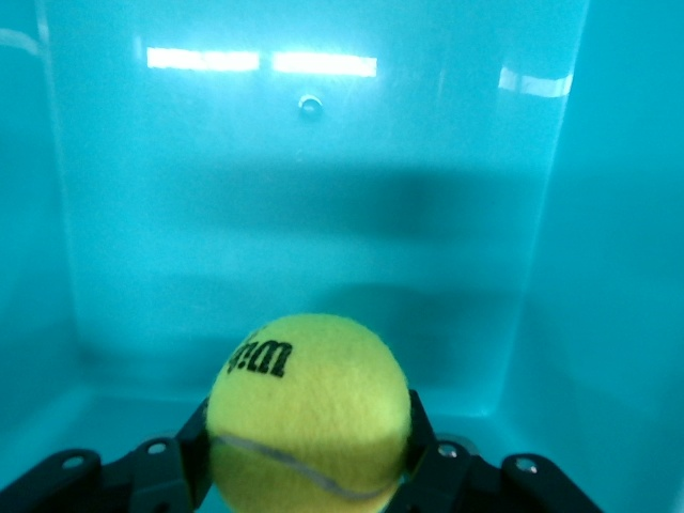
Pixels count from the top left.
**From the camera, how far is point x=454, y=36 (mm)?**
168

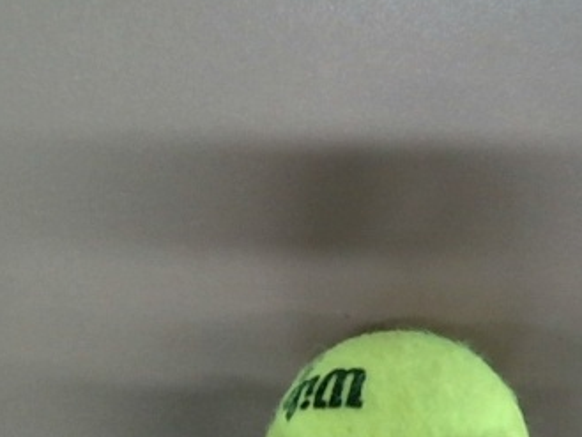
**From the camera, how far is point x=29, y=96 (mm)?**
195

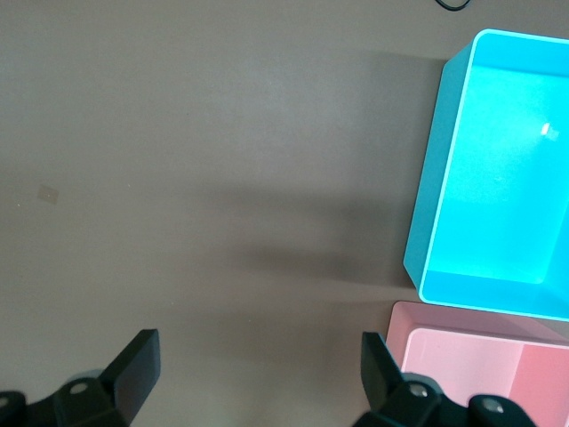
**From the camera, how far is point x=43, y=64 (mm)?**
478

